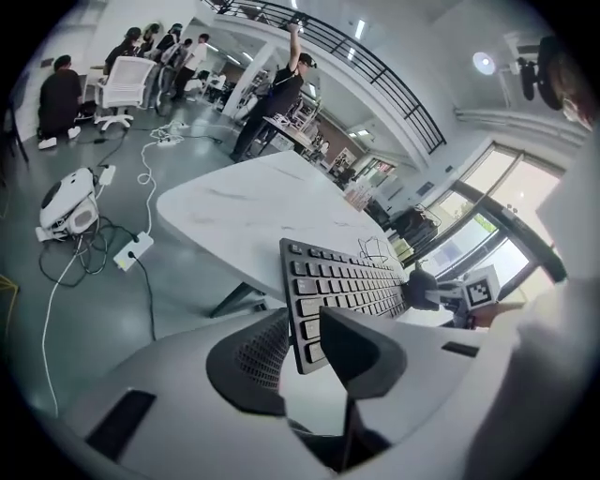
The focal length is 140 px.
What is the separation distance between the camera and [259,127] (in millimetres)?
1282

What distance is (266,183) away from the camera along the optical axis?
10.36 inches

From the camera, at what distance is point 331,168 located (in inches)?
201.40

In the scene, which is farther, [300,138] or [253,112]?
[300,138]

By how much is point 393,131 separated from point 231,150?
12.563ft

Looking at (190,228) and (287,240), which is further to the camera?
(287,240)

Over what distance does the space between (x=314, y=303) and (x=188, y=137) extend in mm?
2547

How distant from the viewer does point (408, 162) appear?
3.641 meters

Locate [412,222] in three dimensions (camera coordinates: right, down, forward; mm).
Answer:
(2341, -322, 2570)

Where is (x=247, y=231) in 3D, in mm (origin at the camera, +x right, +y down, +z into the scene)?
(-63, -8, 159)

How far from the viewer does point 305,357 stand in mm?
103

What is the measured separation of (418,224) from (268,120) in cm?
312.9

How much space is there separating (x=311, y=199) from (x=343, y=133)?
19.359 feet

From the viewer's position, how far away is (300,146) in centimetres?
137.3

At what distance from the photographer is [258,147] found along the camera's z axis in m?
2.611

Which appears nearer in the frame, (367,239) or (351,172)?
(367,239)

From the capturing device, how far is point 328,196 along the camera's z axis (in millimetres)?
485

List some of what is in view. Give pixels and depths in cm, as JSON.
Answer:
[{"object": "keyboard", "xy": [343, 286], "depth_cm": 15.9}]
